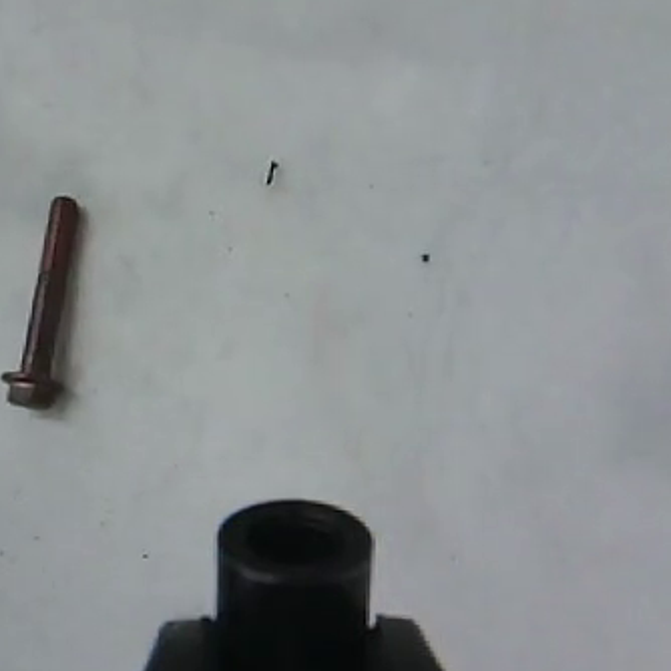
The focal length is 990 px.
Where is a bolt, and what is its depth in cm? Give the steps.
Position in the image: (43, 302)
Opposite edges: (31, 408), (53, 199)
Size in the image = √((53 − 31)² + (408 − 199)²) = 210 px
True size ≈ 7.3 cm
Distance = focal length × true size / size in the image = 990 × 7.3 / 210 = 34.4 cm
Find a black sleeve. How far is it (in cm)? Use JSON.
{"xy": [294, 575], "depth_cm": 10.4}
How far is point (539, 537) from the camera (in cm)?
28.8
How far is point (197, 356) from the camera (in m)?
0.32
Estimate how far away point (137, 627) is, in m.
0.32
